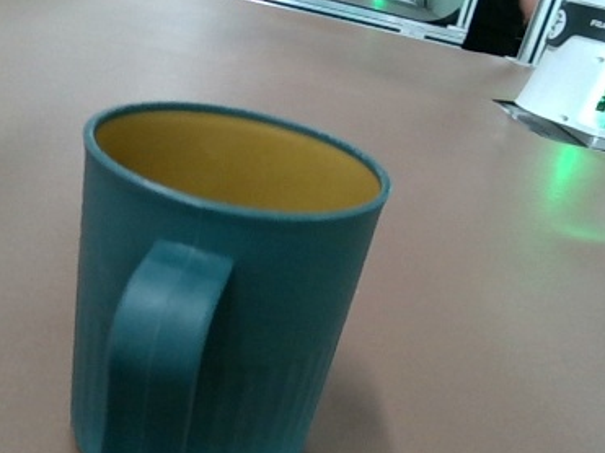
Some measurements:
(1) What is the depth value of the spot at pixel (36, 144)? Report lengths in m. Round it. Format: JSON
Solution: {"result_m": 0.39}
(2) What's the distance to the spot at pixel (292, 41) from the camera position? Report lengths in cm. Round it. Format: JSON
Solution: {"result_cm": 103}
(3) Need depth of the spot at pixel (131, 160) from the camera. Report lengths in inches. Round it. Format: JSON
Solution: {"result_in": 7}
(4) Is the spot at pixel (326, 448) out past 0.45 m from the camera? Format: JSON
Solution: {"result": false}
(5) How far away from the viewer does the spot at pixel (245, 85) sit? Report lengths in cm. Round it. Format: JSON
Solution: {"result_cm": 66}
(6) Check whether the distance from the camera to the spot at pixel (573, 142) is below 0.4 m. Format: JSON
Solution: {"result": false}
